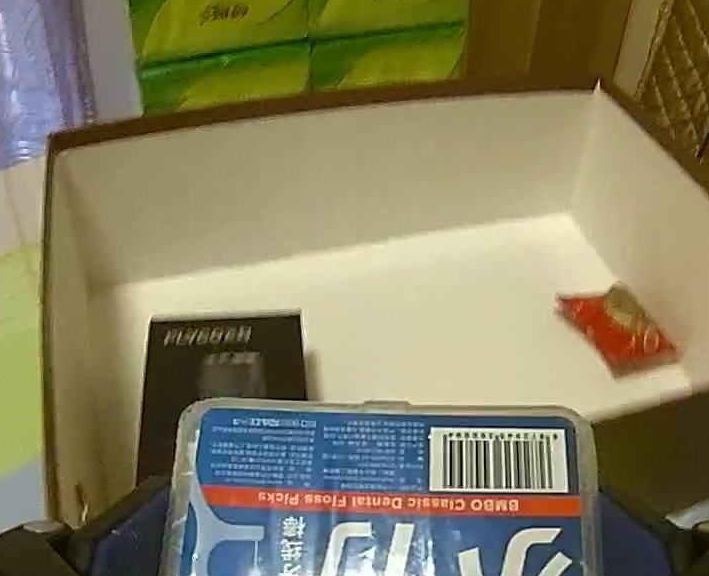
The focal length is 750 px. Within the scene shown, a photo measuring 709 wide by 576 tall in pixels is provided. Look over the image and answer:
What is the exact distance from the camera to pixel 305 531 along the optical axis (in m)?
0.111

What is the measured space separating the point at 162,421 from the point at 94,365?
9.7cm

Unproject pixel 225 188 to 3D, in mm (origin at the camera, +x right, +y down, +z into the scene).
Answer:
(-75, -58, 431)

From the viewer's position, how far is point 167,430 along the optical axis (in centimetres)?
32.8

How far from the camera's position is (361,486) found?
0.115 meters

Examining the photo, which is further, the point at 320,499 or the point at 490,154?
the point at 490,154

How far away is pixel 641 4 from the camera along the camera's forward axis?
910 mm

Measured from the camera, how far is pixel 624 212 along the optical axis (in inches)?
18.09

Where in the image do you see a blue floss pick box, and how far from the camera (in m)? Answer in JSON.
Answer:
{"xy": [384, 540], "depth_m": 0.110}

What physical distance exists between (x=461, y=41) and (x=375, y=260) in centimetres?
21.9

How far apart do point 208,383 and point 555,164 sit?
28.4cm

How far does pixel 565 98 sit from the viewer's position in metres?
0.455

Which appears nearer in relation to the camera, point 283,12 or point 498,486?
point 498,486

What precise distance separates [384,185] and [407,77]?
0.536 feet

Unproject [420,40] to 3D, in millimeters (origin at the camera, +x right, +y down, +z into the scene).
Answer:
(51, -196, 569)

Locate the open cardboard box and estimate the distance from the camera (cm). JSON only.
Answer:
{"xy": [289, 190], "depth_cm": 44.6}

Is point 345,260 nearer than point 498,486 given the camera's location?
No

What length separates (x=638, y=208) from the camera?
0.444 m

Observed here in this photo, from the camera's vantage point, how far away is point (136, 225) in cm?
42.9
